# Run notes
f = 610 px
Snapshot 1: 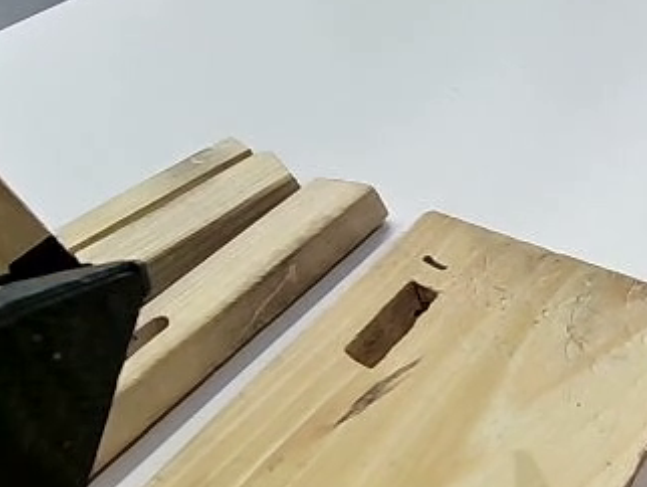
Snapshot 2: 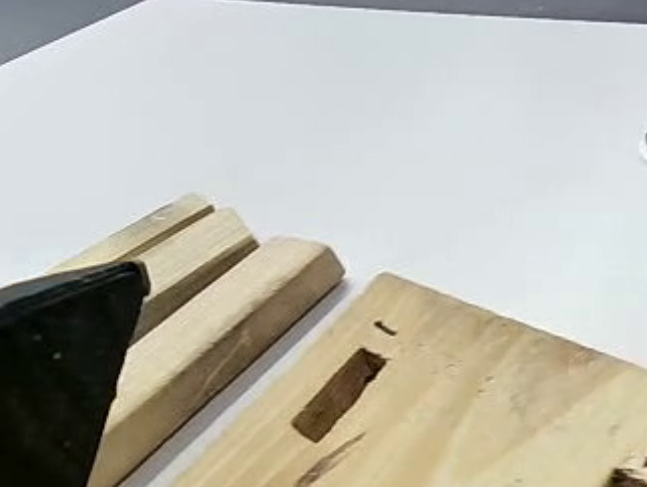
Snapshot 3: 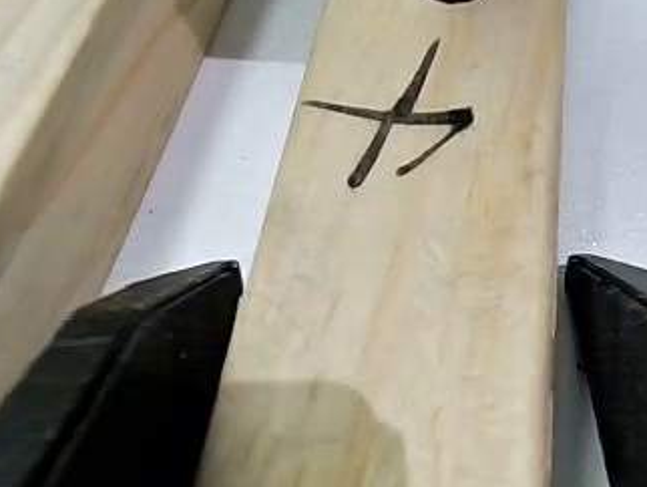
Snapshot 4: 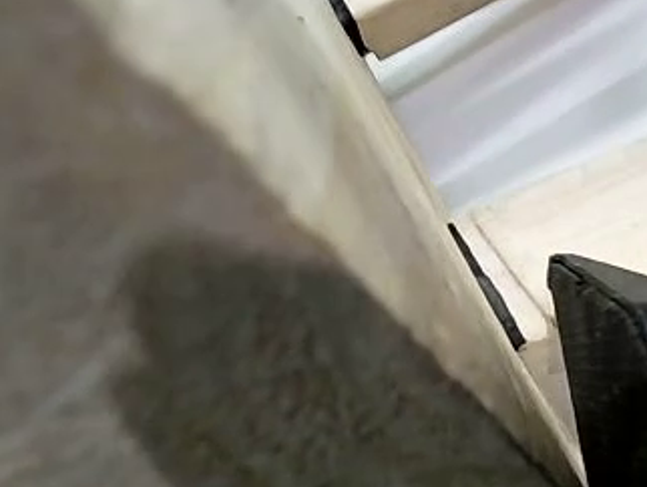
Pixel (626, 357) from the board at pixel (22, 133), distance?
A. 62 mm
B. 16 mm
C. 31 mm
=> A.
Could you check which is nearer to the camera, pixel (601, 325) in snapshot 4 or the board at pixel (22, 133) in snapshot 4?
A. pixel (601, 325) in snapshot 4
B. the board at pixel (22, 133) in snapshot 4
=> B.
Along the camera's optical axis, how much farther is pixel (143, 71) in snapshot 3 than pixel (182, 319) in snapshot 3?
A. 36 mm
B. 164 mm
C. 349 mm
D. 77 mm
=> A.
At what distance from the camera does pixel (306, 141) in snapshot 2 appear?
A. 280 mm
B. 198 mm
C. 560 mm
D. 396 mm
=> D.
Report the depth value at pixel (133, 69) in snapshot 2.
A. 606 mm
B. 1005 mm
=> A.
